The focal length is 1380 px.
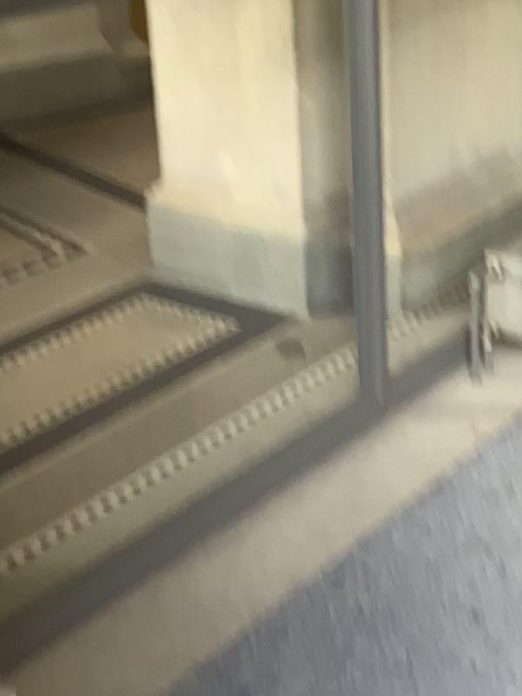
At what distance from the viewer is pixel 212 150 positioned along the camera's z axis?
3.94m

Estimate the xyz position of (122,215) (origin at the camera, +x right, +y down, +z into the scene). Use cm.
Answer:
(-49, -47, 489)

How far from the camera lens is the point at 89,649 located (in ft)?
8.23

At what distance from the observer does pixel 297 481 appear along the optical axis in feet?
9.90

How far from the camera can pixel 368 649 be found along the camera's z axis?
246cm

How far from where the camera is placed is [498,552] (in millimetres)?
2713

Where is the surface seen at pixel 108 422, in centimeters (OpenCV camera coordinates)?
(-36, 18, 336)

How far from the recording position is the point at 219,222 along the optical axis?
4.00 meters

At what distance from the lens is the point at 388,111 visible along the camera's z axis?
12.2 feet

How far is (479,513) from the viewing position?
2.85m

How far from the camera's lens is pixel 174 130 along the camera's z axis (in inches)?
157
